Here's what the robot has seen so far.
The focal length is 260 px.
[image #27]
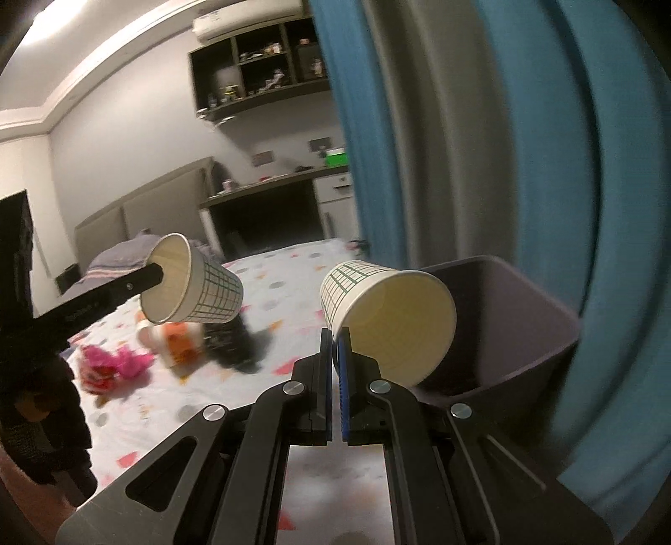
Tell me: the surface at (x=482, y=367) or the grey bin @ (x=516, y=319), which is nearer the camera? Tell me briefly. The grey bin @ (x=516, y=319).
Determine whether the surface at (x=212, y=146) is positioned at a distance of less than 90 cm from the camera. No.
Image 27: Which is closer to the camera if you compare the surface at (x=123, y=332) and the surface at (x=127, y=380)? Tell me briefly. The surface at (x=127, y=380) is in front.
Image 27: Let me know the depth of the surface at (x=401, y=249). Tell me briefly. The depth is 64.9 cm.
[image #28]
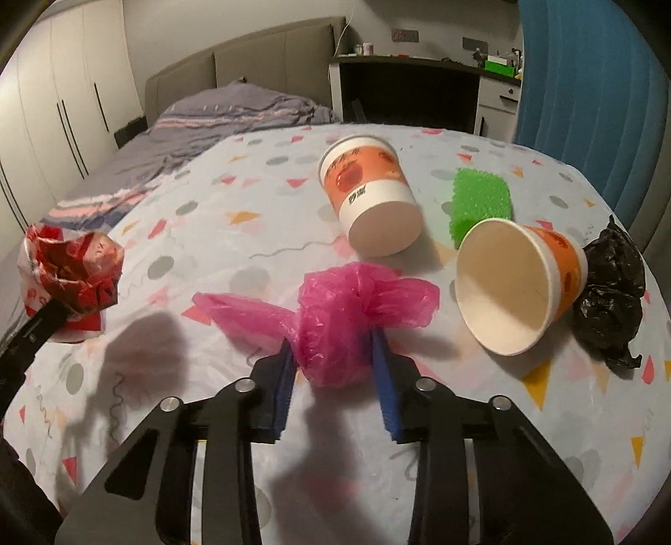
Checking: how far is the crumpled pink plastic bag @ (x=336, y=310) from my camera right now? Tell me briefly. Maybe 10.7 cm.
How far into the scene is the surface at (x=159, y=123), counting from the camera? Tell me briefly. About 121.0 cm.
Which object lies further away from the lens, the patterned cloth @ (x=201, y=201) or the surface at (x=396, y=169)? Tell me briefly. That would be the patterned cloth @ (x=201, y=201).
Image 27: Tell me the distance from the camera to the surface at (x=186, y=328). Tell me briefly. Around 33.7 cm.
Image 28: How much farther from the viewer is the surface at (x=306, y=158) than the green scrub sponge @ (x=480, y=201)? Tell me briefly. The surface at (x=306, y=158) is farther by 14.5 cm.
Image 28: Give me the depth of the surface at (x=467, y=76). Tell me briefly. Roughly 82.2 cm from the viewpoint.
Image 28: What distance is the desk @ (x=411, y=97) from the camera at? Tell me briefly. Roughly 113.0 cm from the viewpoint.
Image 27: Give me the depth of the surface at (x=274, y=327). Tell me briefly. Roughly 39.7 cm.
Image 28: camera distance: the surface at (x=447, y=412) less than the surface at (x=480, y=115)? Yes.
